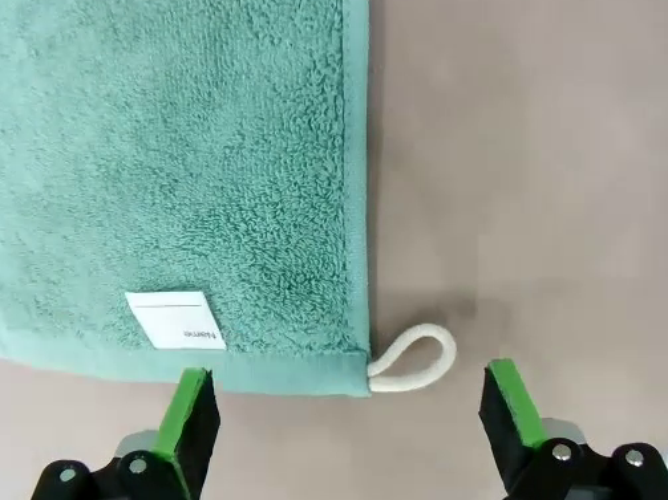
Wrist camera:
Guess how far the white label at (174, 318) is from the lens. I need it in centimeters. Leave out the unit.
17.7
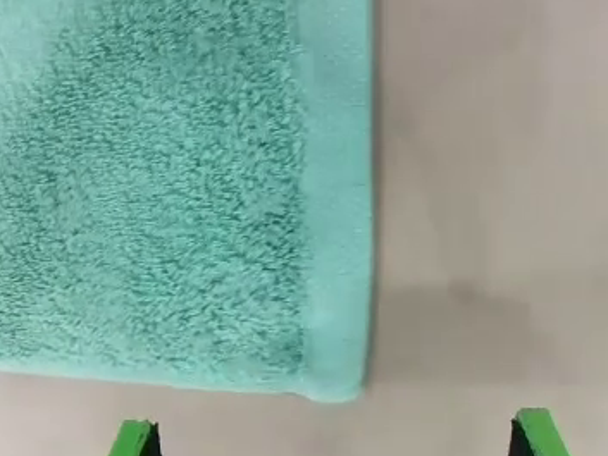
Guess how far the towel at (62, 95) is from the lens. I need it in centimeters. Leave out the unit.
15.4
